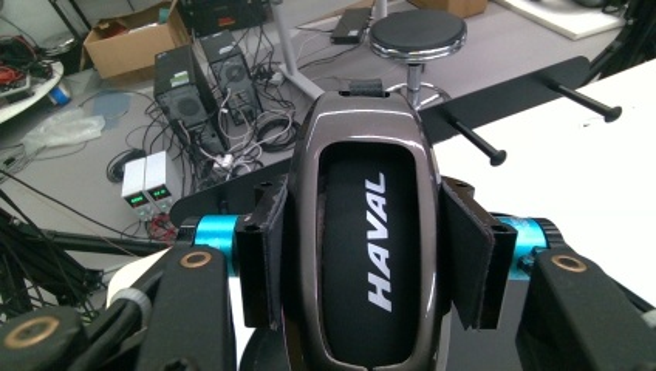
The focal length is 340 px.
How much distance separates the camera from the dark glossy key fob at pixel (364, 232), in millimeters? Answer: 88 millimeters
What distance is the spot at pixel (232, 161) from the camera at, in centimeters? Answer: 146.9 centimeters
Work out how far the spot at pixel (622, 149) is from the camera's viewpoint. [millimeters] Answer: 389 millimeters
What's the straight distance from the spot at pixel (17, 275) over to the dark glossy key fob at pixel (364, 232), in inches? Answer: 43.6 inches
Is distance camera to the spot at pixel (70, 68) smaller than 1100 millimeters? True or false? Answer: false
